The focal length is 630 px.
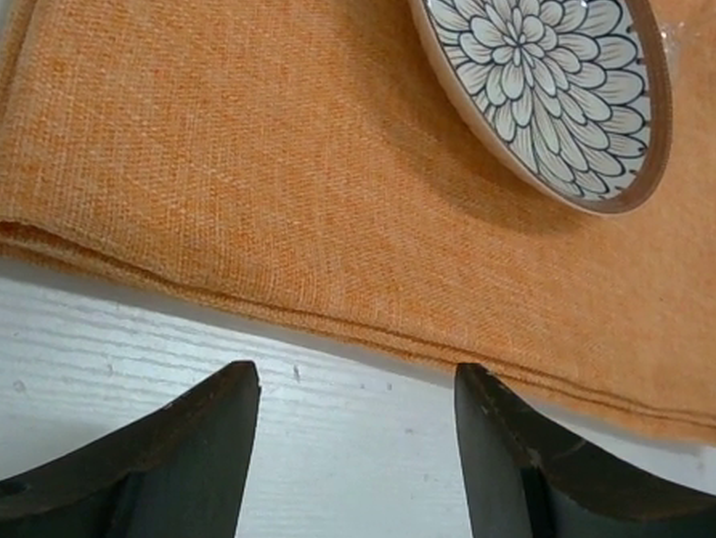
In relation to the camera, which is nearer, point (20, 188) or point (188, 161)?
point (20, 188)

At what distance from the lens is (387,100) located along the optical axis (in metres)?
0.277

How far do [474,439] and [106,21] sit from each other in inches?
6.38

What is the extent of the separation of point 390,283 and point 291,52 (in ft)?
0.321

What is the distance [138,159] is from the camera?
0.190m

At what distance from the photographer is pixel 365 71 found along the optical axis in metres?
0.272

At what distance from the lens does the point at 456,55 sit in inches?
11.87

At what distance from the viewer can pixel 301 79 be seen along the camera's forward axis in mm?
249

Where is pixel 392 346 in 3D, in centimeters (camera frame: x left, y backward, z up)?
(-1.3, -23.4, -2.9)

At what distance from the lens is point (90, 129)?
0.588ft

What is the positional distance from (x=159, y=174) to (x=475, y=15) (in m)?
0.198

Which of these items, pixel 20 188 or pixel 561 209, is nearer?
pixel 20 188

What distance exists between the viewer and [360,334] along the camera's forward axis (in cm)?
22.6

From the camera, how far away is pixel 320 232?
0.754ft

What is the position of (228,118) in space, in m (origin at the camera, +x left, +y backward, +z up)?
(0.044, -0.221, 0.052)

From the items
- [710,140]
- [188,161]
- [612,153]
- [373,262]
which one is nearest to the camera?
[188,161]

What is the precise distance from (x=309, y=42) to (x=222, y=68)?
0.152 feet

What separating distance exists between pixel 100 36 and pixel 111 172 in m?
0.043

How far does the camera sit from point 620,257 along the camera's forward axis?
1.143ft

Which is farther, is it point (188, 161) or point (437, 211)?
point (437, 211)

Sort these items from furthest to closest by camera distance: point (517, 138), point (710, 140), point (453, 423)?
1. point (710, 140)
2. point (517, 138)
3. point (453, 423)

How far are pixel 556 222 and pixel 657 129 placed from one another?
9.7cm

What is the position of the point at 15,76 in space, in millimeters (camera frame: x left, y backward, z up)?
(91, -174, 51)
